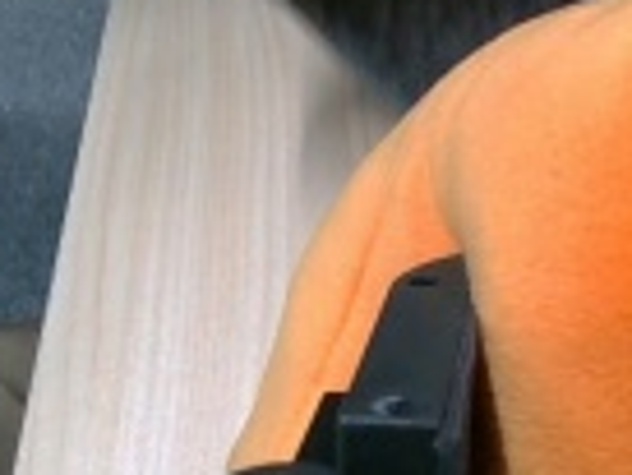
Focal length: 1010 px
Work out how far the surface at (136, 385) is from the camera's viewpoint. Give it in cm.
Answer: Looks like 24.9 cm.
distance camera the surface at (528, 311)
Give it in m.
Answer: Roughly 0.087 m.
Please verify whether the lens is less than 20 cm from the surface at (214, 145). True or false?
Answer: False.
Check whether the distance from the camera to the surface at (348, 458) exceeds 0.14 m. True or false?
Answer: False.
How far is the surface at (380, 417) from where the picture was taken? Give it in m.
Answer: 0.074 m, roughly.
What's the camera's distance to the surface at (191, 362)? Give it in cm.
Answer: The depth is 25.1 cm.
